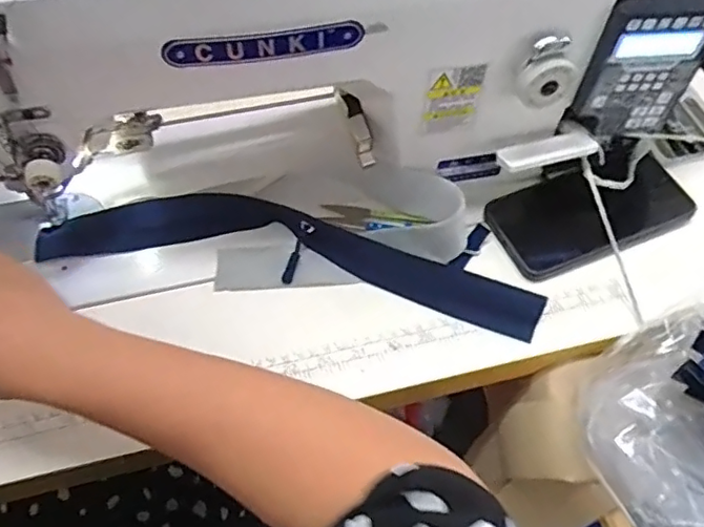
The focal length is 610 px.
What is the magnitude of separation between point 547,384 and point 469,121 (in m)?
0.209

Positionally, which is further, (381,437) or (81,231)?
(81,231)

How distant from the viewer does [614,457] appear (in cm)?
36.9

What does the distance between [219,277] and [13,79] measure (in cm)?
19.5

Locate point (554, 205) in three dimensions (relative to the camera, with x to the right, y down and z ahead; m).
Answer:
(0.192, -0.055, 0.580)

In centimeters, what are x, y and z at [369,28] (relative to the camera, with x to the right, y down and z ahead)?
(1.0, -14.2, 36.9)

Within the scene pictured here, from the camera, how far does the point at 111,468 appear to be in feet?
1.367

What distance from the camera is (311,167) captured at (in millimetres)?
517

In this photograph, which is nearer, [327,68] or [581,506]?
[327,68]

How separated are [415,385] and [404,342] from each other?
0.111 ft

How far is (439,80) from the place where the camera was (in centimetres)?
41.7

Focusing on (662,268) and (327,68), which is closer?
(327,68)

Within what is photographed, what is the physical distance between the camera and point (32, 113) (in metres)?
0.368

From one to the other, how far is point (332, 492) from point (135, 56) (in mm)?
268

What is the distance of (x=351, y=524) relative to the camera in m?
0.263

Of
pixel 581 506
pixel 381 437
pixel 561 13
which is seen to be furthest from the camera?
pixel 581 506

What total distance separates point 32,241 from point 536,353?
404 millimetres

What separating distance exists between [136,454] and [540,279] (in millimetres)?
323

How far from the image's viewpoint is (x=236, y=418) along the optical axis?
13.06 inches

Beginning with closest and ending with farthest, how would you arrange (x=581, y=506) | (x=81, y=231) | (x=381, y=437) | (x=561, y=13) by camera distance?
(x=381, y=437)
(x=561, y=13)
(x=581, y=506)
(x=81, y=231)

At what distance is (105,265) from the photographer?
1.591ft

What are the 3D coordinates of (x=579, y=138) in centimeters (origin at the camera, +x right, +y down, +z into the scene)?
(17.6, -9.7, 47.3)

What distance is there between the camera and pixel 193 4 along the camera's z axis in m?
0.335
